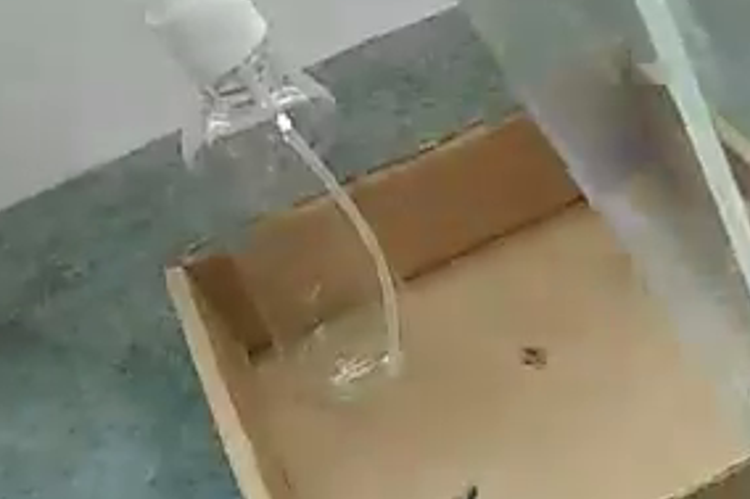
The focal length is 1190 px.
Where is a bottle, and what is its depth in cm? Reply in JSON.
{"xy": [268, 114], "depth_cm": 28.7}
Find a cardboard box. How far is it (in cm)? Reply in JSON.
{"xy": [550, 392], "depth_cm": 32.7}
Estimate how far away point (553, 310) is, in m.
0.35
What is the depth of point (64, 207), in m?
0.45
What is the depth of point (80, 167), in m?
0.47
